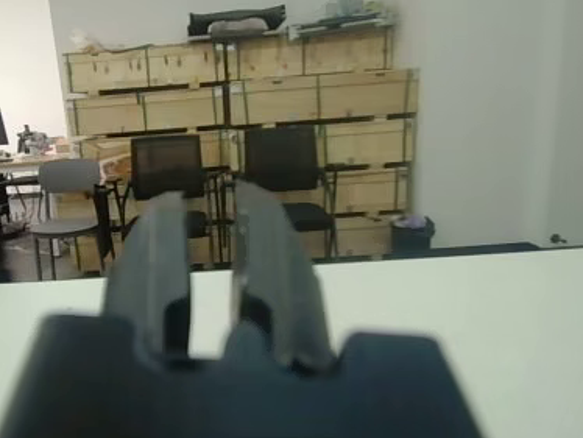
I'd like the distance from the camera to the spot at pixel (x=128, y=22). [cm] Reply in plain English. Measured from the camera, the spot at pixel (x=128, y=22) is 281.8 centimetres away.
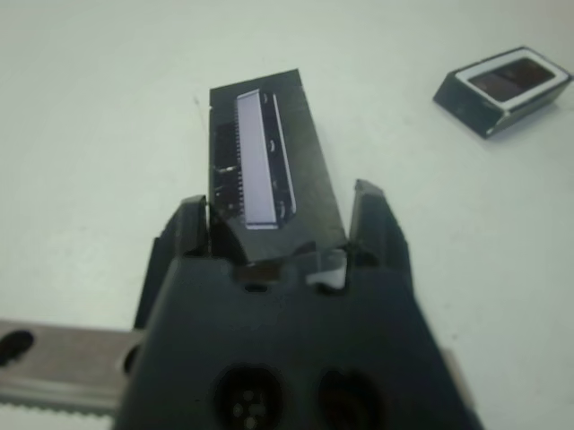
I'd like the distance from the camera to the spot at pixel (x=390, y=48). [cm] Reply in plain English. Measured from the camera, the spot at pixel (x=390, y=48) is 23.4 centimetres away.
